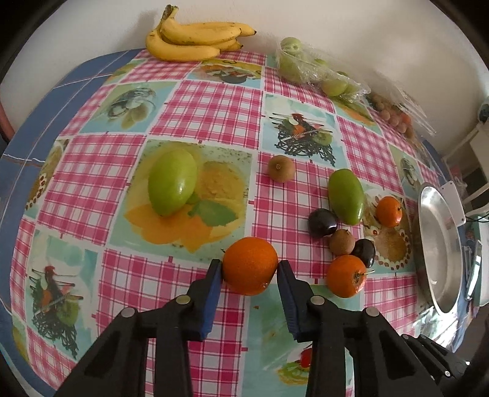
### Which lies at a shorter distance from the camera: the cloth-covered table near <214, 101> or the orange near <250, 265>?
The orange.

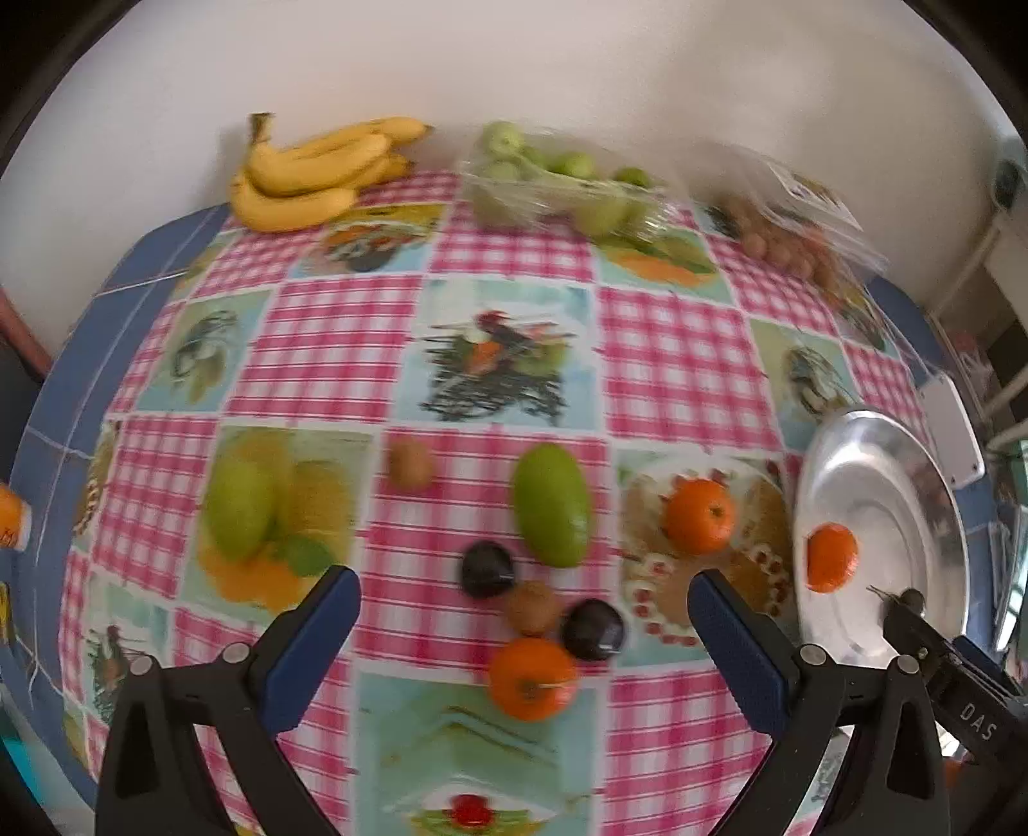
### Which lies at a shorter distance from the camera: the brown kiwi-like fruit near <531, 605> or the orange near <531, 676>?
The orange.

